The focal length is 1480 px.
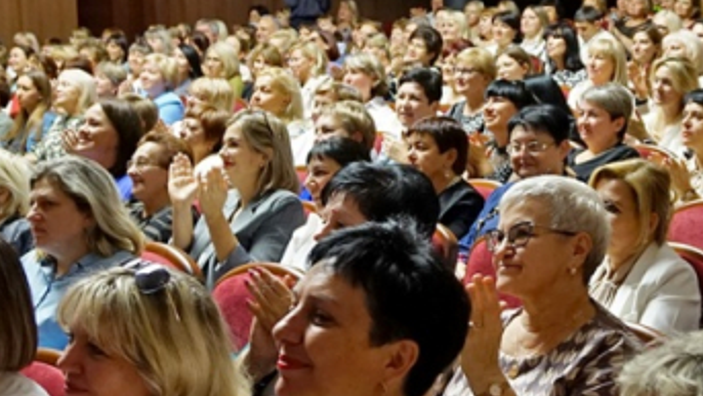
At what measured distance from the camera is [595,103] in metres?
5.88

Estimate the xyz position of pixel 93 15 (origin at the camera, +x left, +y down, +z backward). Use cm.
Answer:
(306, -216, -1822)

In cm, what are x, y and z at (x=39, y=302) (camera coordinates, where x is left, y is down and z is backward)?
(91, 31, -444)

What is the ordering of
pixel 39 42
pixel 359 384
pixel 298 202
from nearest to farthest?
pixel 359 384
pixel 298 202
pixel 39 42

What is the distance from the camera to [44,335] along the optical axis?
432 centimetres

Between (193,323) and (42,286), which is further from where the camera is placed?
(42,286)

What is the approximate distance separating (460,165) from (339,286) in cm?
342

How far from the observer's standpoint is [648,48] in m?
9.02

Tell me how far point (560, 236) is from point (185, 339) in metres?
0.94

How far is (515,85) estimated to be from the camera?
6.51 meters

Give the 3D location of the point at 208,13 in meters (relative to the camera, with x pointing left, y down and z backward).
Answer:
(1.73, -2.24, -18.52)

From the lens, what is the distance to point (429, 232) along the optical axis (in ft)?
14.0

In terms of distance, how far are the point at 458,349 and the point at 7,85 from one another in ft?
28.4

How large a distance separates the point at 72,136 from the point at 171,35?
658 cm

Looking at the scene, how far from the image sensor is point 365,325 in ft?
7.05

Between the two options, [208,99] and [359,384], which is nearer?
[359,384]

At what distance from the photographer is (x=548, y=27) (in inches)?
457

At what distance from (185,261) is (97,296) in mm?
1644

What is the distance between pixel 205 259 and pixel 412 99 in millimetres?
2382

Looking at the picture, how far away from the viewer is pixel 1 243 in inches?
116

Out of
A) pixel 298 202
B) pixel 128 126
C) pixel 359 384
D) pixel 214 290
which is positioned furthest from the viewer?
pixel 128 126

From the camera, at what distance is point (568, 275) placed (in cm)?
306

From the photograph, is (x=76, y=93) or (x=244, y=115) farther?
(x=76, y=93)
